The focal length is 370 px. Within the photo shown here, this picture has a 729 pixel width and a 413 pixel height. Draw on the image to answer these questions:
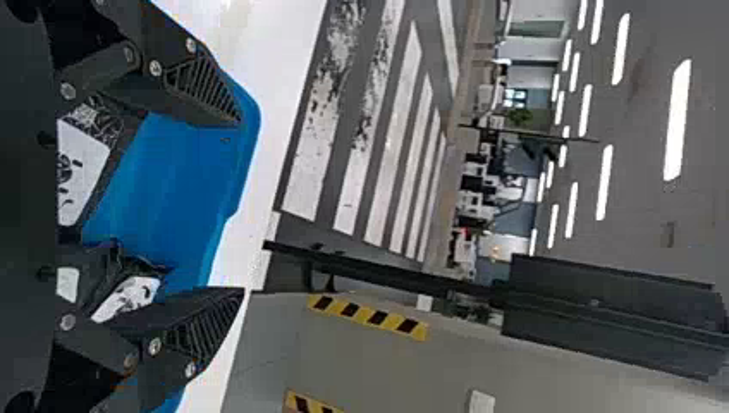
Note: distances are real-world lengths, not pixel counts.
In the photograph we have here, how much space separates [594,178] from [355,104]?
597.4cm

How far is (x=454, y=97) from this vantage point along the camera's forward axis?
6776 mm

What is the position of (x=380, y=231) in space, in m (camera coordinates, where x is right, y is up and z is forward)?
(0.105, -0.268, 3.757)

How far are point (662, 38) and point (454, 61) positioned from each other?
276.9 centimetres

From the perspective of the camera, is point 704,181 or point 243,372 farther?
point 704,181

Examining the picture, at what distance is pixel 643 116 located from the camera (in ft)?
15.872

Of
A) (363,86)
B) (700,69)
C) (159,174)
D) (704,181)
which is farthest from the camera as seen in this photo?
(700,69)

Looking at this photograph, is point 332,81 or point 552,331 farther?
point 332,81

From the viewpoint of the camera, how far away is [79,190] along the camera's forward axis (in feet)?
0.903

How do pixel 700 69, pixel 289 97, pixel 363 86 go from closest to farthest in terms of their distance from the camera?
pixel 289 97 → pixel 363 86 → pixel 700 69

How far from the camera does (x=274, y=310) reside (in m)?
2.056

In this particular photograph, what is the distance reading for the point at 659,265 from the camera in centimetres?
371.3

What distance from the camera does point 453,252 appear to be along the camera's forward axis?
9.166m

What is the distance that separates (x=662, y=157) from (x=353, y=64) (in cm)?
370.3

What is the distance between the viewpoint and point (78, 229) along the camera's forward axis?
28.3 centimetres

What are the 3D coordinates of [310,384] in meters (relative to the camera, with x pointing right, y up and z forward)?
(-0.371, -1.112, 2.299)

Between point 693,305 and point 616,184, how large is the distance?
4.973 meters

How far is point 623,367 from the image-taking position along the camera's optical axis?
201.8 cm

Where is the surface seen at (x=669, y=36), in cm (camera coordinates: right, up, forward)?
(361.5, 202.8, 447.5)

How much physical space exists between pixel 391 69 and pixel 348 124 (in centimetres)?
95.8

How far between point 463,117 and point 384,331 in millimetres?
5955

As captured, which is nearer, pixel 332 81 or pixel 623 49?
pixel 332 81

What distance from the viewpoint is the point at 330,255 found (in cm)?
165.4
